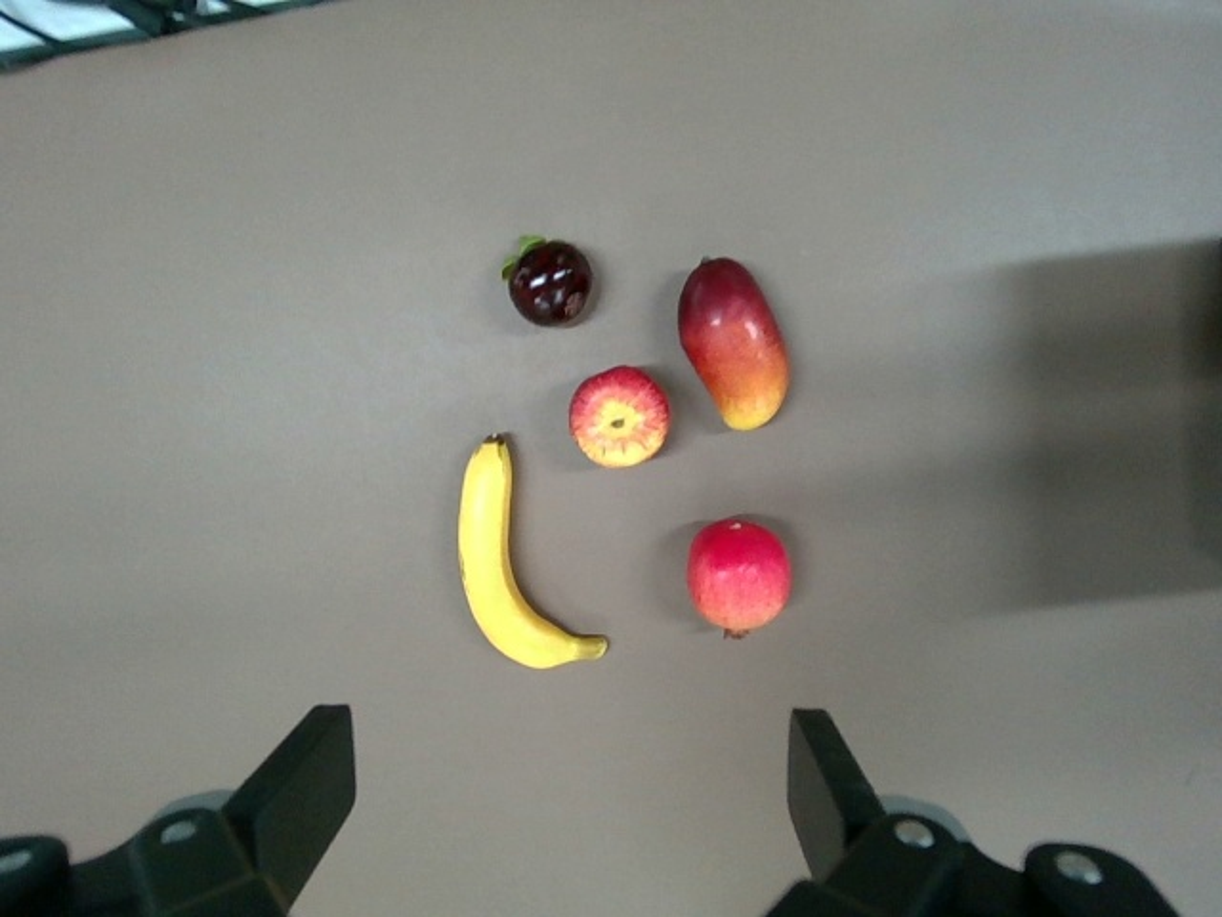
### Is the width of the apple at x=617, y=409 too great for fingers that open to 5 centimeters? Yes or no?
yes

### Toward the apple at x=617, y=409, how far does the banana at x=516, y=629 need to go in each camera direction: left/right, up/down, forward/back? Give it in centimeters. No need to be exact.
8 right, 16 up and 6 back

